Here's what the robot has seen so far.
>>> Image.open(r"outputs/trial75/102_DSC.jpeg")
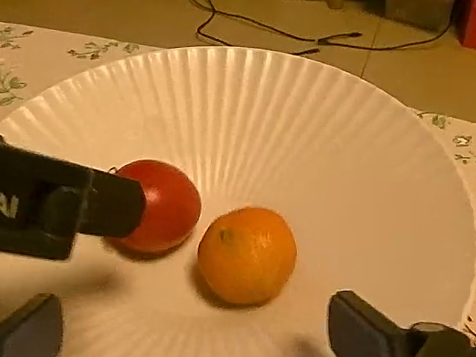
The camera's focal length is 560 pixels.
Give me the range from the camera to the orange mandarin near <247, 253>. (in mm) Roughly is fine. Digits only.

205

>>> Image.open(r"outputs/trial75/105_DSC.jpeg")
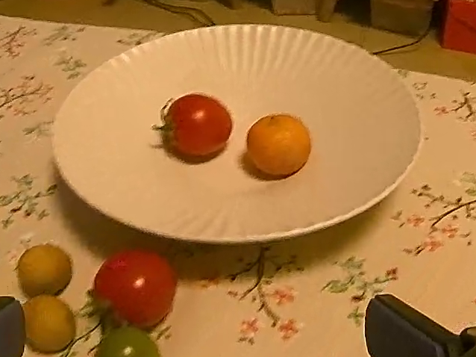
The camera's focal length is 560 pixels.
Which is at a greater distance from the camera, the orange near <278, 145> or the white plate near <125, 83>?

white plate

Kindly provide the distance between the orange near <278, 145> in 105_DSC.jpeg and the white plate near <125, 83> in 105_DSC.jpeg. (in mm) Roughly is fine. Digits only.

119

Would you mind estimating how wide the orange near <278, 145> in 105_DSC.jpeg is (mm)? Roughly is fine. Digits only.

38

